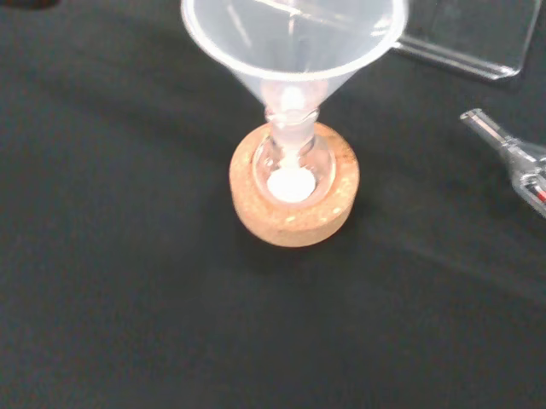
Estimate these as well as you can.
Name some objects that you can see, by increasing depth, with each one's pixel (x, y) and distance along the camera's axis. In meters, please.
clear glass adapter: [525, 162]; 0.338 m
clear plastic tray: [489, 39]; 0.406 m

